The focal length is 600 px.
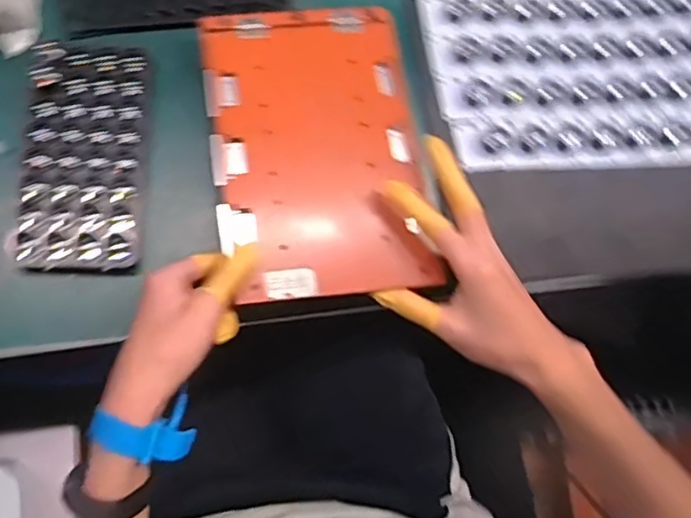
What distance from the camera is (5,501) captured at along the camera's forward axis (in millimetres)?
525

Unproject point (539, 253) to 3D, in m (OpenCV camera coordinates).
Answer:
(0.157, -0.009, 0.540)

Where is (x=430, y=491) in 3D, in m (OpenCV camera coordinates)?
(0.073, 0.215, 0.628)

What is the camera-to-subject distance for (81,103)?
0.466 metres

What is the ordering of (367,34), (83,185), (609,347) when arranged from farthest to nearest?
(609,347), (367,34), (83,185)

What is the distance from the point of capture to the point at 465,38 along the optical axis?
0.564 meters

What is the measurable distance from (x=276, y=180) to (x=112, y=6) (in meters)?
0.238

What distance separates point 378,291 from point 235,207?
12.6 centimetres

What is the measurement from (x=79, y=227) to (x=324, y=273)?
196 mm

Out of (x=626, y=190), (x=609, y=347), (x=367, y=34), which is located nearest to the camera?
(x=367, y=34)

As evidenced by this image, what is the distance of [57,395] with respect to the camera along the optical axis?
1.971 ft

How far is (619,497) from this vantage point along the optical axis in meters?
0.484

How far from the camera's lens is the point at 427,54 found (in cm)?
55.8

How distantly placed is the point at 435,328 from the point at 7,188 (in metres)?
0.362

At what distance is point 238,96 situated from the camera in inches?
18.75

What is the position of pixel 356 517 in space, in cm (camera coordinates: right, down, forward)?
(0.3, 22.2, 57.3)

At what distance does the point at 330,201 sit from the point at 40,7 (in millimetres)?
318

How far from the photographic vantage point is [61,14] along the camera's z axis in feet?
1.596

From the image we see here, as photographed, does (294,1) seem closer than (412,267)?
No

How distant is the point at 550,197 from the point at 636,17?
8.69 inches

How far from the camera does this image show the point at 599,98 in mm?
580

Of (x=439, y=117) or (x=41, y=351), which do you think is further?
(x=439, y=117)

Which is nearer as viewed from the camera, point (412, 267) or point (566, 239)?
point (412, 267)
